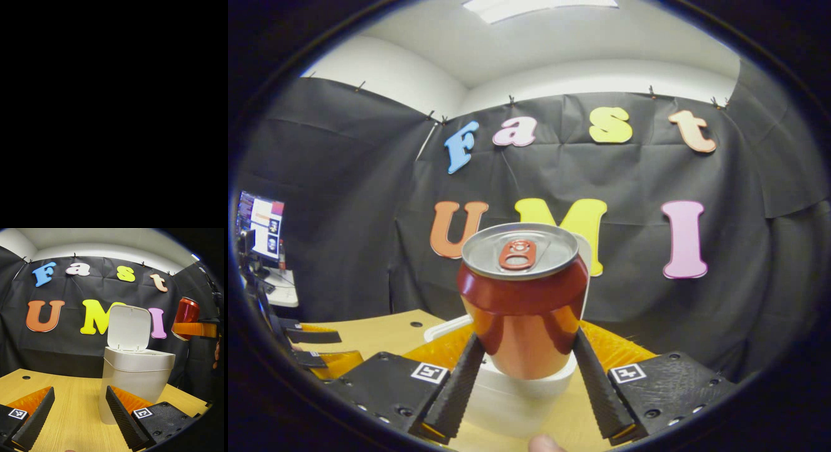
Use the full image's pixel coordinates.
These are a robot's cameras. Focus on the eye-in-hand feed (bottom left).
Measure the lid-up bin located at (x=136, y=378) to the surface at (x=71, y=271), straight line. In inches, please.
The distance is about 40.9 inches.
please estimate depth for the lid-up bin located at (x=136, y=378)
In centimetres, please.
23.2 centimetres, roughly.
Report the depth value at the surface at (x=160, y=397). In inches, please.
Estimated at 17.8 inches.
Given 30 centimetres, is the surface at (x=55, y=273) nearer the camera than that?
no
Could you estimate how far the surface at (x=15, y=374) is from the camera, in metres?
It's 0.405 metres away.
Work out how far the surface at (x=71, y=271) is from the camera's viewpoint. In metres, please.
It's 0.729 metres away.
